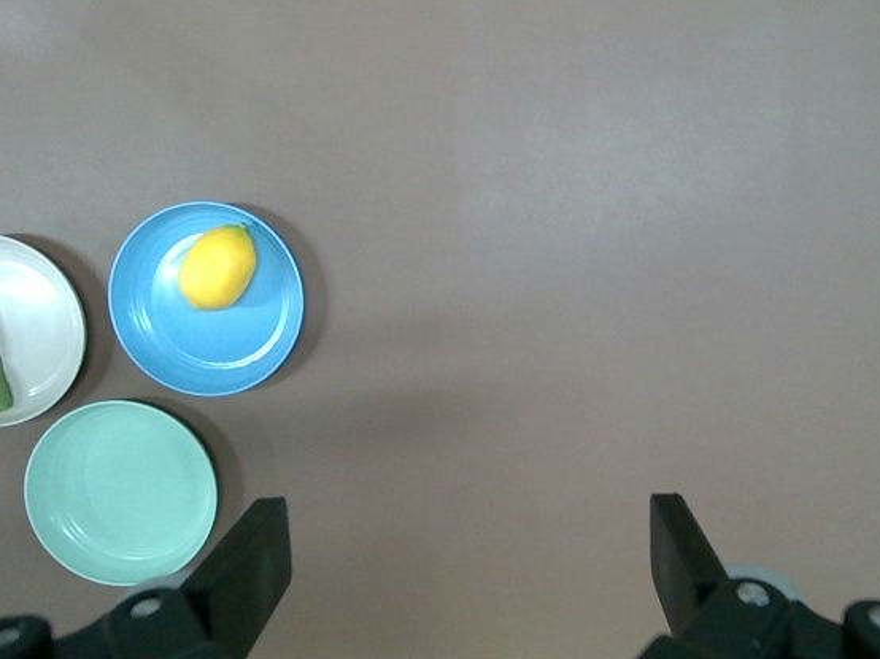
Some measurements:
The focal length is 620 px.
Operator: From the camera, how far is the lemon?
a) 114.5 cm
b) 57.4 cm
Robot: b) 57.4 cm
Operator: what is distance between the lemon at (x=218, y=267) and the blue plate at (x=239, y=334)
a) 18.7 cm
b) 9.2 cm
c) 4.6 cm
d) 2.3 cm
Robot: b) 9.2 cm
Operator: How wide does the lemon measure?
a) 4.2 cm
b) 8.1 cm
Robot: b) 8.1 cm
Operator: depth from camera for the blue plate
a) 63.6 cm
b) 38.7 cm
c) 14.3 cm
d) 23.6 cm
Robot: a) 63.6 cm
